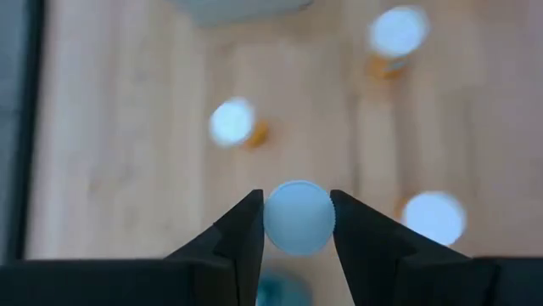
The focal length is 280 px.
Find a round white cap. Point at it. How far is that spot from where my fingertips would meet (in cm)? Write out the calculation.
Where the fingertips would meet: pixel (299, 203), depth ≈ 11.0 cm
Round white cap: pixel (232, 117), depth ≈ 28.3 cm
Forward = object depth − fingertip depth = 28.3 − 11.0 = 17.3 cm
Right of the fingertips ≈ -5.2 cm
Down from the fingertips ≈ -5.8 cm
Distance = √(forward² + right² + down²) = √(17.3² + (-5.2)² + (-5.8)²) = 19.0 cm
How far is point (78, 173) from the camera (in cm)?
40.9
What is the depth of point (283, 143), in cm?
33.4
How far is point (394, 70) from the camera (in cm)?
28.8
